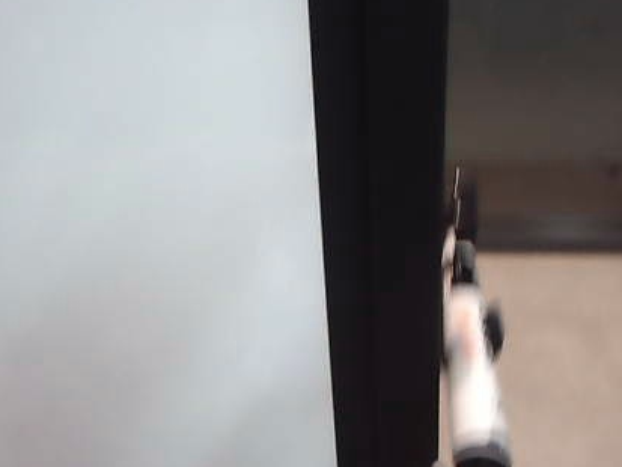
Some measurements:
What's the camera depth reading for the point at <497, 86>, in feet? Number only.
5.8
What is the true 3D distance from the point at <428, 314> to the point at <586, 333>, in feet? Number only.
5.3
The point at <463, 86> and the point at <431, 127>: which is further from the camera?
point at <463, 86>
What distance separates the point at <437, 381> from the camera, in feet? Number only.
0.7
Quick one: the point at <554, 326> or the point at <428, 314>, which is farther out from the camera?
point at <554, 326>
